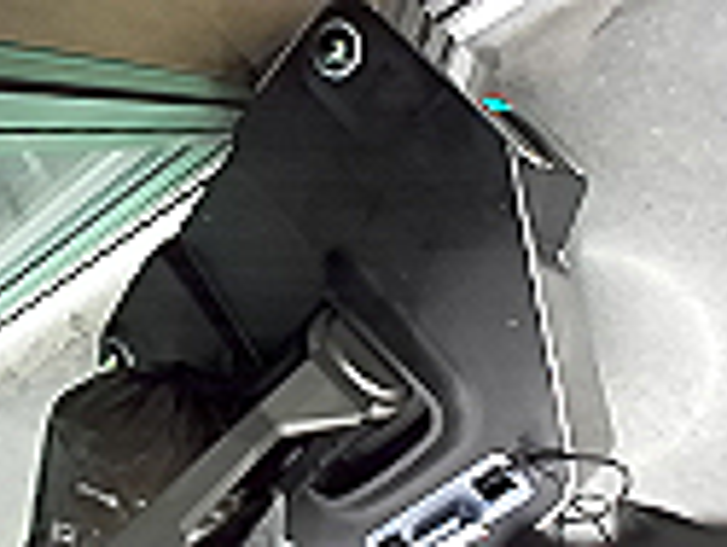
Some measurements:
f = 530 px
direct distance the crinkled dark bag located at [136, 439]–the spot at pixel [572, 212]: 49.6 centimetres
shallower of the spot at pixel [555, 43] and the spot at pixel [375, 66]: the spot at pixel [375, 66]
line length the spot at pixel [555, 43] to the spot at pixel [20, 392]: 141.0 centimetres
